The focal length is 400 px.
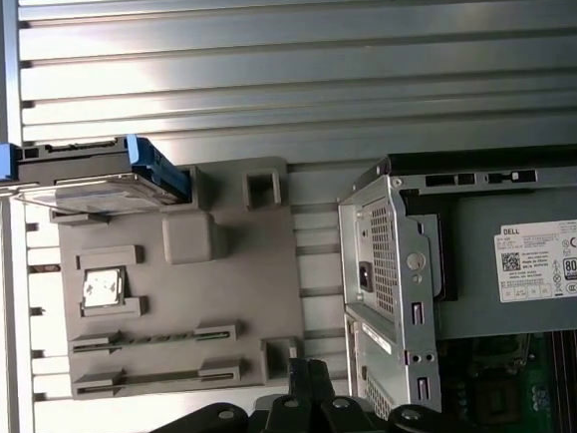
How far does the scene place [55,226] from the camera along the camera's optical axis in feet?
1.216

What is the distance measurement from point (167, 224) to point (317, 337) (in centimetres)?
20.4

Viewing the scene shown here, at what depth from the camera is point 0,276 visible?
0.363 meters

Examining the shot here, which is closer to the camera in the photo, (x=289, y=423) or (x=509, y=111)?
(x=289, y=423)

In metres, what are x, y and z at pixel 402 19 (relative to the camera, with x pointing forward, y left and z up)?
(0.395, -0.113, 0.195)

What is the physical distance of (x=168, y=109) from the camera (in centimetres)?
38.1

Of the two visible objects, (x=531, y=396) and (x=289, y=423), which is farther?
(x=531, y=396)

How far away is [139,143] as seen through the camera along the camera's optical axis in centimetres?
21.2

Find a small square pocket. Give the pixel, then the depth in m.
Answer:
(281, 353), 0.352 m

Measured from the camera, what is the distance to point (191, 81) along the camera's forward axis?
0.384 metres

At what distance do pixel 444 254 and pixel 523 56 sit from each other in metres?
0.302

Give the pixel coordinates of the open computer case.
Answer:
(390, 281)

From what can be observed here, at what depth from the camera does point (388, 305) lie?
0.912 ft

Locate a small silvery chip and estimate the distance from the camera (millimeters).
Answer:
(102,286), 351 millimeters

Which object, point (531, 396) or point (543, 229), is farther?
point (531, 396)

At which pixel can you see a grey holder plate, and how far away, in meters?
(176, 316), 0.361 meters

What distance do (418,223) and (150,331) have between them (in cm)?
26.8

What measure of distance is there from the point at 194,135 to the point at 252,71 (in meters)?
0.084

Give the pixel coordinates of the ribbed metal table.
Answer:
[291, 72]

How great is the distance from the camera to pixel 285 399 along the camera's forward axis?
0.364 feet

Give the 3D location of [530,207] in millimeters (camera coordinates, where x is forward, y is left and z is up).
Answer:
(223, -136, 5)

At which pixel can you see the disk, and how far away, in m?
(92, 182), 0.226 m

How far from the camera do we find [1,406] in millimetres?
353
